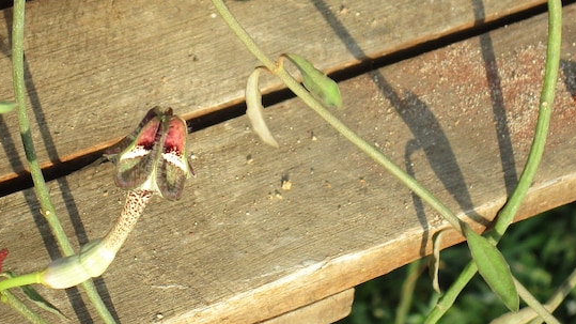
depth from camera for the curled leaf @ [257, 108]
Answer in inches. Looking through the camera, the curled leaf @ [257, 108] is about 24.7 in away.
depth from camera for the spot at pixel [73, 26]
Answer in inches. Looking through the camera, the spot at pixel [73, 26] is about 28.1 in away.
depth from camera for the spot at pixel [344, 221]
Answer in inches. Looking through the camera, the spot at pixel [344, 221] is about 26.8 in away.
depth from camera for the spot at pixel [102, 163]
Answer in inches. Looking through the camera, the spot at pixel [102, 163] is about 27.0 in away.
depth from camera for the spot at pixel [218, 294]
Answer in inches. Looking through the camera, the spot at pixel [218, 294] is about 26.1 in away.
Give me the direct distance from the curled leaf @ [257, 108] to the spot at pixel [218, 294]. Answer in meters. The segment joining the curled leaf @ [257, 108] and the spot at pixel [218, 294] has a length of 0.081 m.
